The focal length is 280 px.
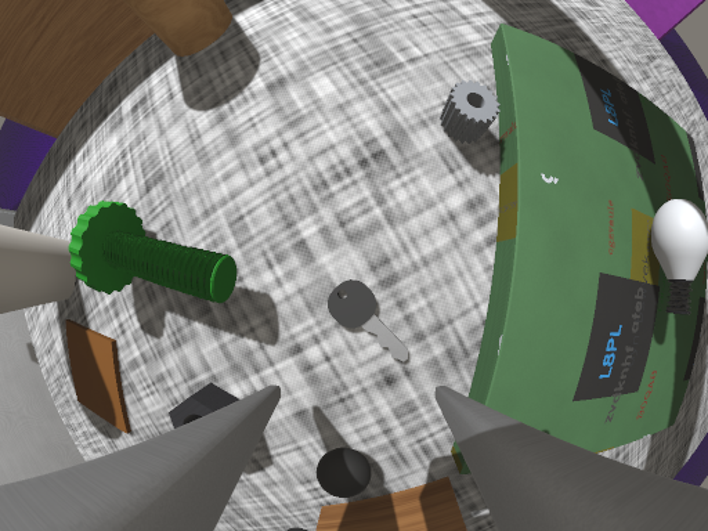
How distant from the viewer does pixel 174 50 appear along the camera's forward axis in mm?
123

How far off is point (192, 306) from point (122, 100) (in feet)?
0.59

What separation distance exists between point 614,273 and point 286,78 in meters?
0.20

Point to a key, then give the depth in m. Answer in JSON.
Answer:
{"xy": [362, 315], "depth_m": 0.117}

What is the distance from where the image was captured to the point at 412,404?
0.12 metres

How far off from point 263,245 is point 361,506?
150mm

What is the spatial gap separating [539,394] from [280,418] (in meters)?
0.12

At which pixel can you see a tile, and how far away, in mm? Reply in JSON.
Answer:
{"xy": [97, 374], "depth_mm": 128}

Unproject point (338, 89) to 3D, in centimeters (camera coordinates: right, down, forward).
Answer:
(-0.8, -9.1, 12.3)

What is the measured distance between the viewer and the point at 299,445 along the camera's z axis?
122 millimetres

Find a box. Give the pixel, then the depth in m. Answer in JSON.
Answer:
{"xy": [584, 253], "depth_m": 0.094}

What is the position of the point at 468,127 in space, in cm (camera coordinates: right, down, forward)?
(5.0, -6.1, 10.5)

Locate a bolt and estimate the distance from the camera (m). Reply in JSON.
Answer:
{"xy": [143, 256], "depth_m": 0.094}

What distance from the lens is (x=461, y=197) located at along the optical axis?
0.389ft

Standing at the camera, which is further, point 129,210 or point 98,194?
point 98,194

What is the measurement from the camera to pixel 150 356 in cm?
12.9

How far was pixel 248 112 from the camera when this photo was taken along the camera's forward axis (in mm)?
126

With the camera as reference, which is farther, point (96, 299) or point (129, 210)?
point (96, 299)

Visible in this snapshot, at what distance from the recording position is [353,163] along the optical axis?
12.2 centimetres

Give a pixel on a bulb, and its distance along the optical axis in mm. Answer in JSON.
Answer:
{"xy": [664, 248], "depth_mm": 73}

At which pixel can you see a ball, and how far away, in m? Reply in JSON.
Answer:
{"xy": [343, 472], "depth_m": 0.098}

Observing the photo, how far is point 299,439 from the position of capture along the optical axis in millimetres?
122
